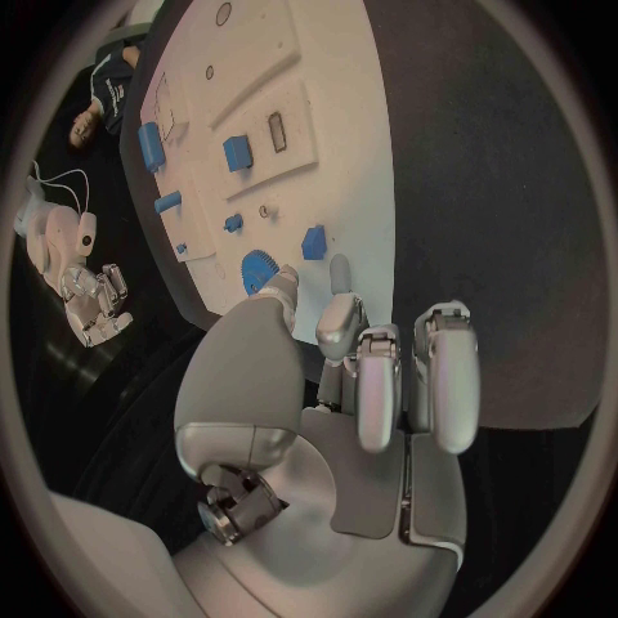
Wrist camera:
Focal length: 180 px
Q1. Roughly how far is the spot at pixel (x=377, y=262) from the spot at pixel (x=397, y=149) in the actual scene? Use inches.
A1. 2.7 in

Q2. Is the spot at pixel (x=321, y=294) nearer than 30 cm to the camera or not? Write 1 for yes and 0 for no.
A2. 1

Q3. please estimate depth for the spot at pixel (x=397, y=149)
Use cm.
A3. 8.6 cm

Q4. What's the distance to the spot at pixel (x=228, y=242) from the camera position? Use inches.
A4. 8.2 in

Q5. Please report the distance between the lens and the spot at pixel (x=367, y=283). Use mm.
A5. 145 mm

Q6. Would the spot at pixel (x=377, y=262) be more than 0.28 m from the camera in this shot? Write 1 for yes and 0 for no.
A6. 0

